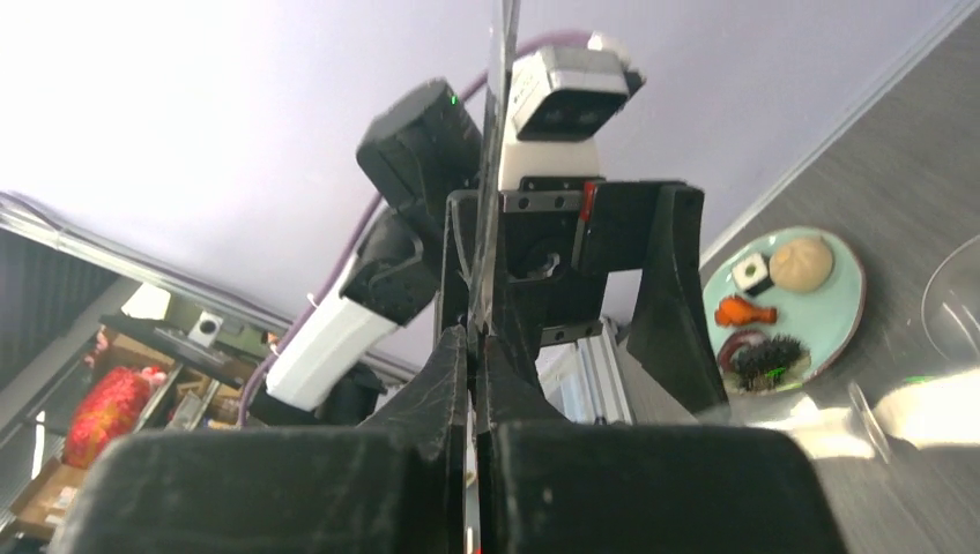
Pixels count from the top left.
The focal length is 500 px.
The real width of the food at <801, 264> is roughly 5.9 cm.
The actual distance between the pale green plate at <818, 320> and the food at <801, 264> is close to 5.7 cm.
